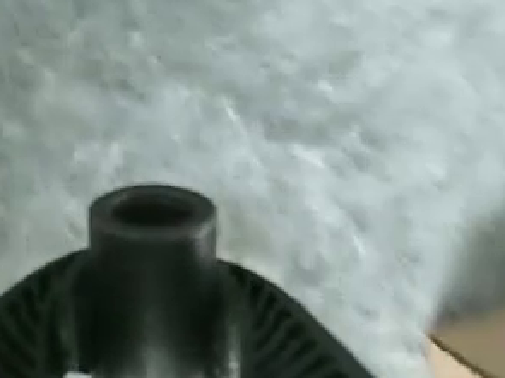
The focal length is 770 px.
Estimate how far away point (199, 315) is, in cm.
11.7
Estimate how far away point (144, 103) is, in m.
0.230
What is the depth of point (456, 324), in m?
0.258
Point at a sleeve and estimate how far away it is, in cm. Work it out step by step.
Location: (153, 322)
Edge pixels: (67, 317), (233, 317)
Size in pixels = 233 − 67 = 166 px
Actual size ≈ 2.5 cm
Distance from the camera = focal length × actual size / size in pixels = 770 × 2.5 / 166 = 11.6 cm
